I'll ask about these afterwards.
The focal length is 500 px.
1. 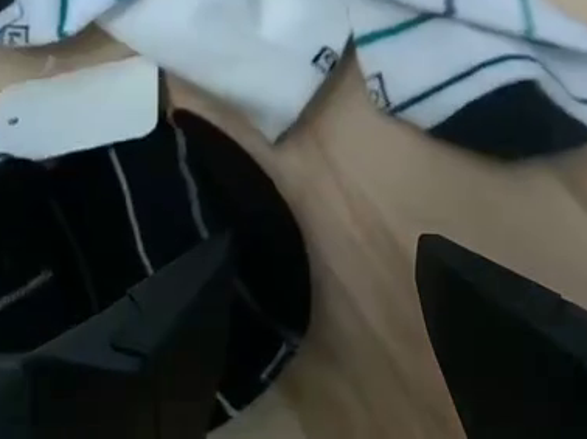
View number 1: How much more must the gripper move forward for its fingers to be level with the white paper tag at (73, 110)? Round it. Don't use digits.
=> Four centimetres.
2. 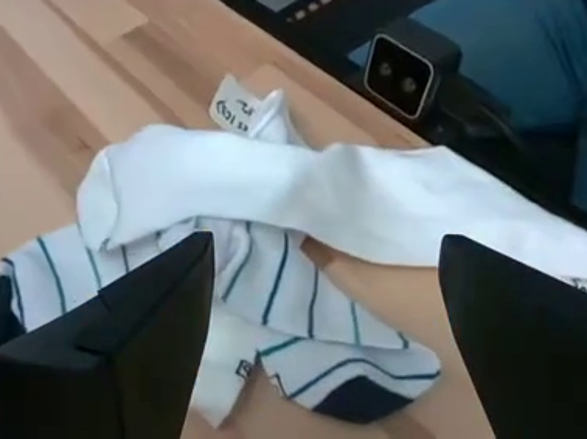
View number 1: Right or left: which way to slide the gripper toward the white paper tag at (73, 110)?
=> Left.
